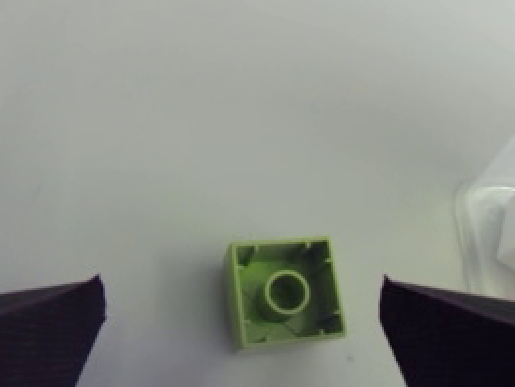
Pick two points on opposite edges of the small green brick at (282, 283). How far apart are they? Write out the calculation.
True span: about 3.0 cm
Opposite edges: (277, 241), (289, 342)
Span in pixels = sqrt((289 - 277)^2 + (342 - 241)^2) = 102 px
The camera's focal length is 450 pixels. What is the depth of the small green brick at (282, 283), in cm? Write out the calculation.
Depth = focal length * true span / span in pixels = 450 * 3.0 / 102 = 13.2 cm
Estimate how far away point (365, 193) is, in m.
0.171
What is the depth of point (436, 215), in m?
0.172
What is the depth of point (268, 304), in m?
0.123
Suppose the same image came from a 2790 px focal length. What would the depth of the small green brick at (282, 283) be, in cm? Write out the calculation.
Depth = focal length * true span / span in pixels = 2790 * 3.0 / 102 = 82.1 cm
